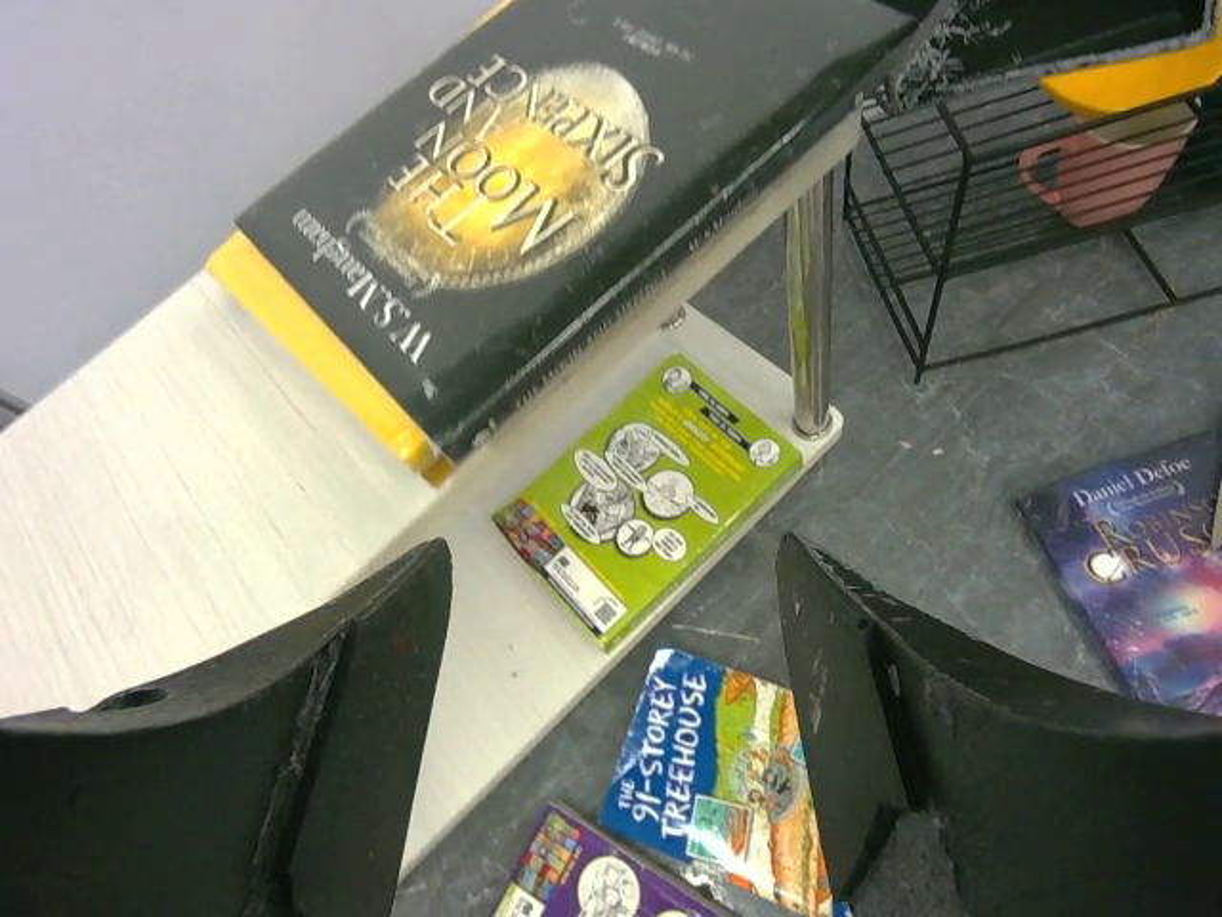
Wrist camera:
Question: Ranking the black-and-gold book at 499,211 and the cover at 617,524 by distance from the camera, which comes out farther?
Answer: Looks like the cover.

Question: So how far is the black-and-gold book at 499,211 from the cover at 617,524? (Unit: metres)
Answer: It's about 0.316 metres.

